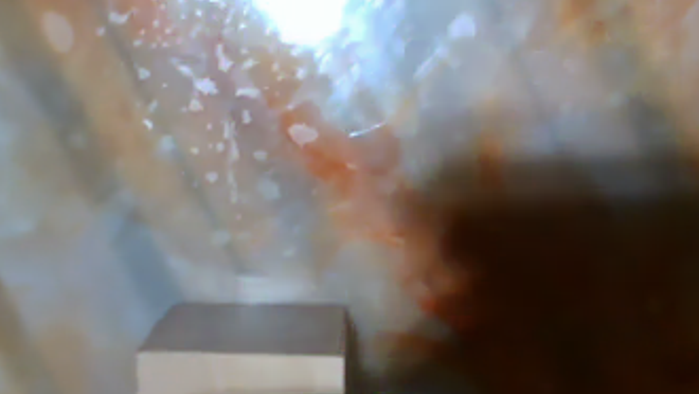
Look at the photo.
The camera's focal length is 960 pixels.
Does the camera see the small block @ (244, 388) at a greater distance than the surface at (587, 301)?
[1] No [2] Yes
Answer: [1] No
